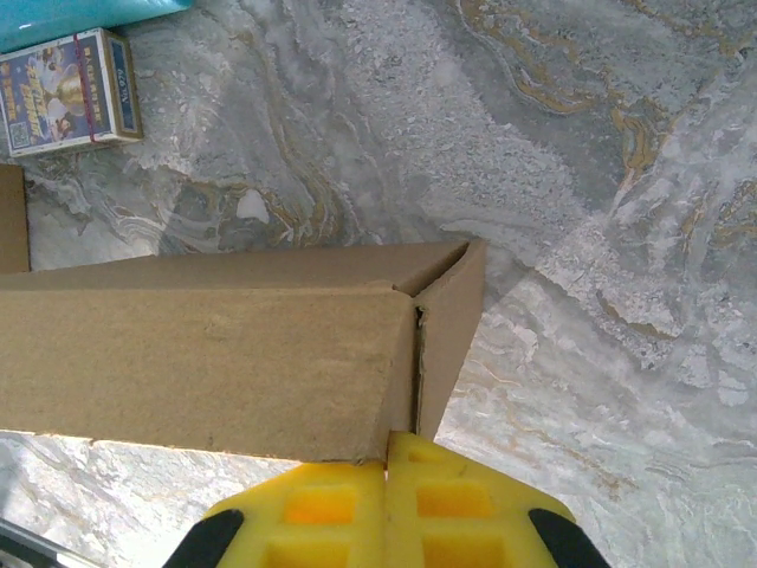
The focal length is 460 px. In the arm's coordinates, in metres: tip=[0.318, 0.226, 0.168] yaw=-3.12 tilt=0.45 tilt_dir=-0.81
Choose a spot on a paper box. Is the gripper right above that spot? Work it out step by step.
Paper box: at (14, 236)
Going straight down, the gripper lands at: (406, 427)
Gap right in the picture: about -0.304 m
Gap up in the picture: about 0.049 m
Picture right, in the arm's axes = (cos(yaw), sin(yaw)) = (cos(-3.12), sin(-3.12)) = (-1.000, -0.022)
Picture up, in the arm's axes = (-sin(yaw), cos(yaw)) = (0.022, -1.000)
Move = gap right * picture right + gap up * picture up = -0.304 * (-1.000, -0.022) + 0.049 * (0.022, -1.000) = (0.305, -0.042) m
Goal = tip + move = (0.318, 0.226) + (0.305, -0.042) = (0.623, 0.184) m
Length of the move = sqrt(0.305^2 + (-0.042)^2) = 0.308 m
Lined up (within 0.02 m)? 0.308 >= 0.02, so no
